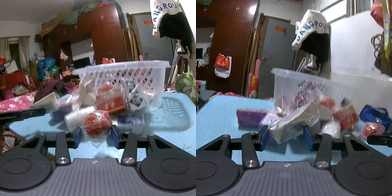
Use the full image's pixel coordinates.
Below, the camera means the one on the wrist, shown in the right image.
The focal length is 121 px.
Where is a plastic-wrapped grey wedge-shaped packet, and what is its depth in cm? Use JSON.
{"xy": [294, 123], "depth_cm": 14.2}
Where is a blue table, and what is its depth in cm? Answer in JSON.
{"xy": [213, 115], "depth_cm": 26.2}
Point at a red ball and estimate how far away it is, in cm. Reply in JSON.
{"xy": [372, 128], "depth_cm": 19.0}
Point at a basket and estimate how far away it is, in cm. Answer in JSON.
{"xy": [286, 73], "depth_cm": 28.6}
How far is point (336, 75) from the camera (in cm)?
122.5
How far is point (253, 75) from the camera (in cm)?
261.8
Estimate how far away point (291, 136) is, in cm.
14.3
